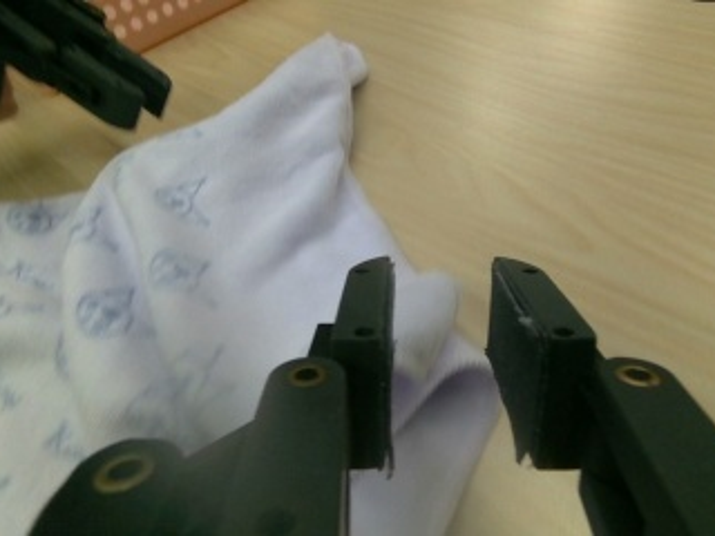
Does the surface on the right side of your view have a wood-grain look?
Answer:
Yes, it has a light wood grain.
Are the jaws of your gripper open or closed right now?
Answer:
They are open.
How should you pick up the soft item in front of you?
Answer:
Pinch a raised fold and lift gently.
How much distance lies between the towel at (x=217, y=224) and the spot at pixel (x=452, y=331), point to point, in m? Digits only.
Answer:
0.117
